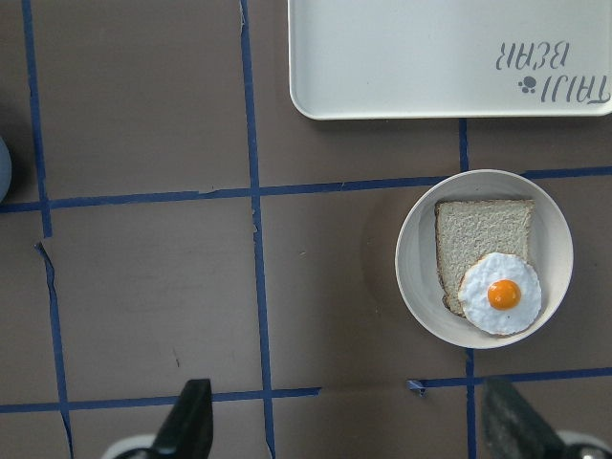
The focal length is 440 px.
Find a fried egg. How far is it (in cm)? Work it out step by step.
Location: (500, 292)
Opposite edges: (458, 293), (540, 293)
Apparent size = 540 - 458 = 82 px
Actual size ≈ 9.3 cm
Distance from the camera = focal length · actual size / apparent size = 440 · 9.3 / 82 = 49.9 cm
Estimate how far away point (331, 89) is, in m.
0.501
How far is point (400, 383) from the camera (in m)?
0.527
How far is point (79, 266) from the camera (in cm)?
51.3
